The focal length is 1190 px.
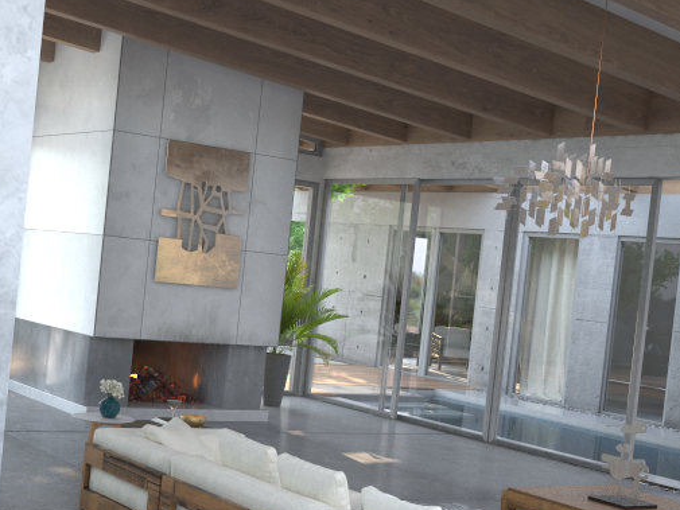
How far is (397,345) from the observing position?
44.3ft

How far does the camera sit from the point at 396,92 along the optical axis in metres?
12.1

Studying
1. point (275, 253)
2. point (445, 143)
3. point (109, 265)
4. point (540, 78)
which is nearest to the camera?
point (540, 78)

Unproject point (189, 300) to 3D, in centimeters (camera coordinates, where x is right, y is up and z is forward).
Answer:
(-146, -44, 1153)

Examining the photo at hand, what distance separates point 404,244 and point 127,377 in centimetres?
380

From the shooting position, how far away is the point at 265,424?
1190cm

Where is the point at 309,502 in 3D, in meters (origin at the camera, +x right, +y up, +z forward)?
(-0.14, -1.13, 5.39)

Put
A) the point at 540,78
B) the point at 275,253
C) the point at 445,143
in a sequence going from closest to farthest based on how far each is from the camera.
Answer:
the point at 540,78 → the point at 275,253 → the point at 445,143

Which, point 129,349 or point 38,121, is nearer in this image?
point 129,349

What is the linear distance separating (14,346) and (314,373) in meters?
3.87

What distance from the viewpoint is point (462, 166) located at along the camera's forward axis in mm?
12844

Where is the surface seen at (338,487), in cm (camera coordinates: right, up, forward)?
(-1, -108, 549)

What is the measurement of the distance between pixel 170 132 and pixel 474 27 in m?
3.27

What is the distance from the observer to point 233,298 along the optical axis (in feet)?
38.8

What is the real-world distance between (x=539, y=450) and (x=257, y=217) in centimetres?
362

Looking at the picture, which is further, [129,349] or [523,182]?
[523,182]

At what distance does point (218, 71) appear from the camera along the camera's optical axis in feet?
38.1

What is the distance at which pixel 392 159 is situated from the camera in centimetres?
1383

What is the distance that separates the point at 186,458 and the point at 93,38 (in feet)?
20.1

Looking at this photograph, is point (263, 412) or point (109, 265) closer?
point (109, 265)

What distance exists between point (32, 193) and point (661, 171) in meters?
6.30

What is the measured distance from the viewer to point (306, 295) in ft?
45.6

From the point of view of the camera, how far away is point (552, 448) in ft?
38.1
